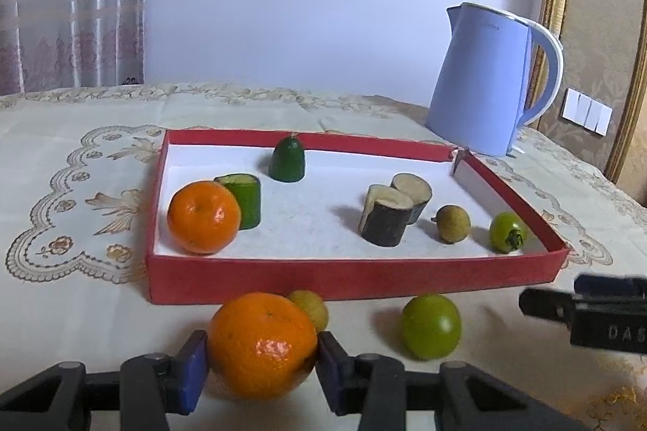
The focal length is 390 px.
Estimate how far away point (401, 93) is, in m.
1.091
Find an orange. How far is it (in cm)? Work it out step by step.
Location: (262, 341)
Opposite edges: (228, 302), (295, 387)
Span in the image = sqrt((295 - 228)^2 + (387 - 302)^2) = 108 px
True span: about 3.8 cm
Depth = focal length * true span / span in the image = 390 * 3.8 / 108 = 13.7 cm
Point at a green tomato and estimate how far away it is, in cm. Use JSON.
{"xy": [429, 317], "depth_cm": 18.3}
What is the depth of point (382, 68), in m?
1.058
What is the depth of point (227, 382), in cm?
13.1
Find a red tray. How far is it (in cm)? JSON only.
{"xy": [306, 241], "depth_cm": 26.8}
